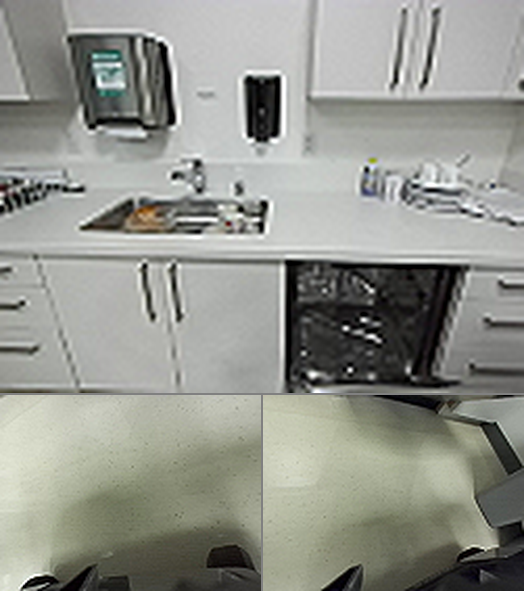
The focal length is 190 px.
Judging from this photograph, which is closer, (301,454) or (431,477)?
(301,454)

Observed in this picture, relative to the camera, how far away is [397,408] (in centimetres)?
106.3

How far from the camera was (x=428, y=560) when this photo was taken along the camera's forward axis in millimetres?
720

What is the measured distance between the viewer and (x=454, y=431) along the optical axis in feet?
4.185

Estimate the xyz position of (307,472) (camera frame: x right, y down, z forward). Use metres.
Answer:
(-0.289, -0.067, 0.638)

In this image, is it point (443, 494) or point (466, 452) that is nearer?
point (443, 494)

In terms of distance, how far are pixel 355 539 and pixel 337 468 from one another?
270mm

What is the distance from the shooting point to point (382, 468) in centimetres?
81.5

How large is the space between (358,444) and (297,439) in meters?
0.234

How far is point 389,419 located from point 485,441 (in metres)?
0.848

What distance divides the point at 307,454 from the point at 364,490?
23.5 centimetres

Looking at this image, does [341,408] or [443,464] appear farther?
[443,464]

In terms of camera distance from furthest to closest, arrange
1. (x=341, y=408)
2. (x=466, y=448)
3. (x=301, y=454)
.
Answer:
1. (x=466, y=448)
2. (x=341, y=408)
3. (x=301, y=454)

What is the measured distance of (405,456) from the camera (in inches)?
36.39

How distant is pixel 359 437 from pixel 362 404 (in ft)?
0.726

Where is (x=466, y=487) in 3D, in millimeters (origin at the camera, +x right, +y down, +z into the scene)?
(405, -29, 1064)

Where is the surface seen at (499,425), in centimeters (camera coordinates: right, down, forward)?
(71.8, -45.9, 129.7)

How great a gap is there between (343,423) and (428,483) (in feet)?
1.560

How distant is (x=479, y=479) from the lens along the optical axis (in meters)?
1.164

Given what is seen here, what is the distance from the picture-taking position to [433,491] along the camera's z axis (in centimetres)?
91.1

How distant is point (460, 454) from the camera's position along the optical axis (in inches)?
46.57

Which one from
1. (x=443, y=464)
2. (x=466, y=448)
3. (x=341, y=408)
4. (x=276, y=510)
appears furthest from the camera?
(x=466, y=448)

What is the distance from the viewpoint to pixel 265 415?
2.142ft
